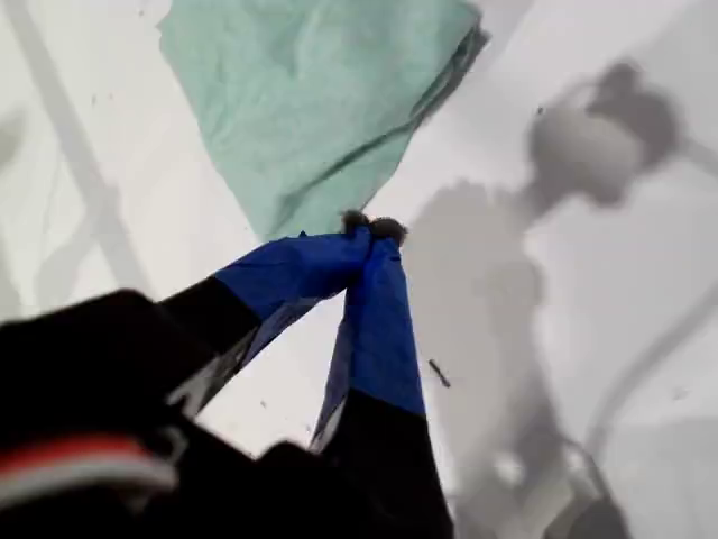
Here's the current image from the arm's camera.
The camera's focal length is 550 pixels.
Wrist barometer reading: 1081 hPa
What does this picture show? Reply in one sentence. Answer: A robot gripper with blue-wrapped fingers closes at the corner of a pale green cloth lying on a white surface, with grey shadows to the right.
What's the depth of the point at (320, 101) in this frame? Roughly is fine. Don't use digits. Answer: three hundred one millimetres
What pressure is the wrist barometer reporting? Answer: 1081 hPa
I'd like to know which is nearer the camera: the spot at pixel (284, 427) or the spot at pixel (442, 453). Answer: the spot at pixel (442, 453)
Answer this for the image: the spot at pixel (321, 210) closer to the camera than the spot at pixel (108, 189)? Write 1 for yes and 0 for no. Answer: 1
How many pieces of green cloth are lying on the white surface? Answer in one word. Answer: One
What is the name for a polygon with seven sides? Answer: A heptagon
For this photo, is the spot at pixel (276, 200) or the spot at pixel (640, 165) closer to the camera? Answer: the spot at pixel (640, 165)
